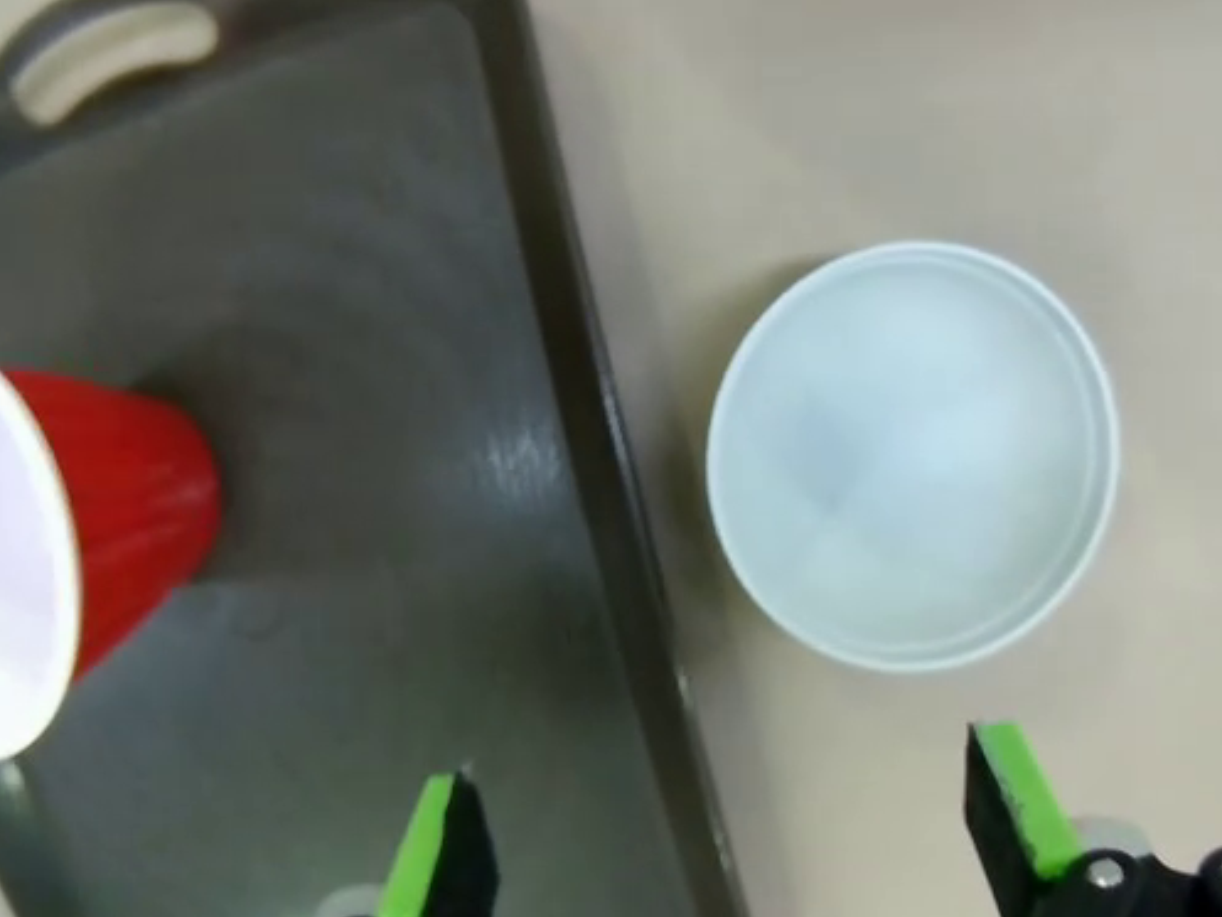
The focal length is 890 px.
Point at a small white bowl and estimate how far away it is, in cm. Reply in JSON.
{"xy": [915, 441], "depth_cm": 26.7}
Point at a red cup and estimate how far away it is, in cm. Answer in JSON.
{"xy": [134, 460], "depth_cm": 19.6}
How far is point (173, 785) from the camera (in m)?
0.264
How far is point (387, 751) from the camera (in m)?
0.267
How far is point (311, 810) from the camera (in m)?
0.267
